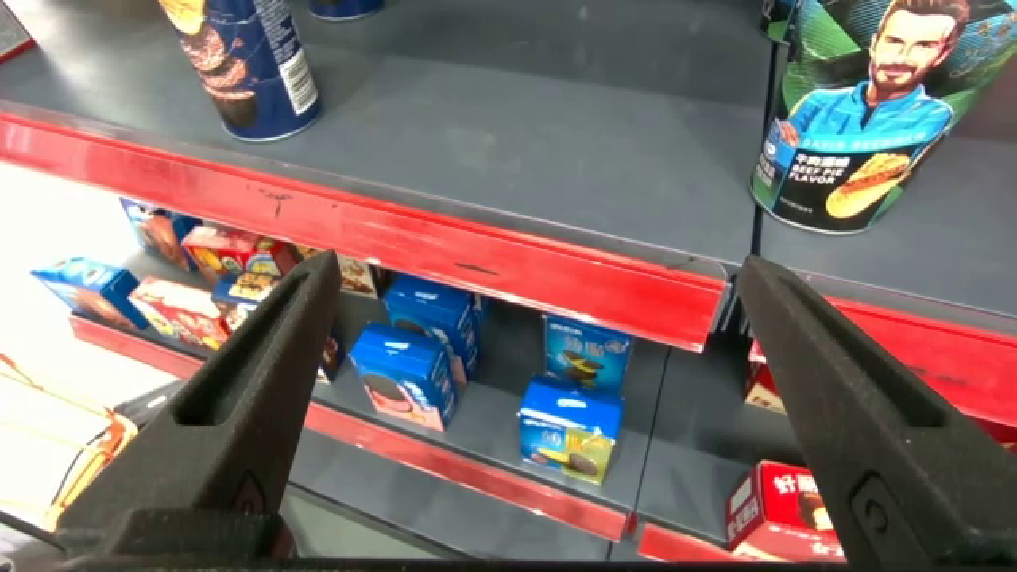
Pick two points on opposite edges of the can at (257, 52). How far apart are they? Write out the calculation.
Real size ~ 6.1 cm
Endpoints: (201, 79), (295, 34)
Apparent size = sqrt((295 - 201)**2 + (79 - 34)**2) = 104 px
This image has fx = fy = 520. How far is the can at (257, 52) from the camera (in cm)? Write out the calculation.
Depth = focal length * real size / apparent size = 520 * 6.1 / 104 = 30.5 cm
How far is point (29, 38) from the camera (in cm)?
42.1
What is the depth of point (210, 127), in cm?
34.1
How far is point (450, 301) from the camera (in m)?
0.569
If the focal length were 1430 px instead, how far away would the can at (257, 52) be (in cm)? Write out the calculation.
Depth = focal length * real size / apparent size = 1430 * 6.1 / 104 = 83.9 cm
